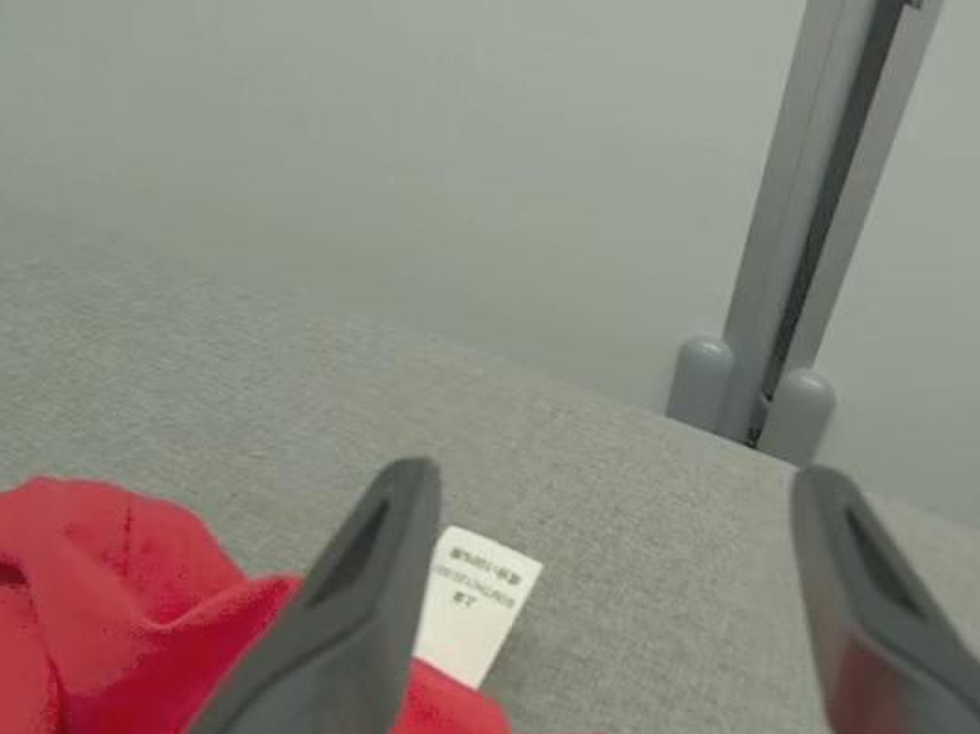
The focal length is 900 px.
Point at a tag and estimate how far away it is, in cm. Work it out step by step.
Location: (478, 604)
Opposite edges: (434, 667), (497, 541)
Span in the image = sqrt((497 - 434)^2 + (667 - 541)^2) = 141 px
Actual span: about 3.1 cm
Distance from the camera = focal length * actual span / span in the image = 900 * 3.1 / 141 = 19.8 cm
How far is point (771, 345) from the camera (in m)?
0.593
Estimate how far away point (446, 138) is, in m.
0.592
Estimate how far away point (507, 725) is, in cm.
20.7
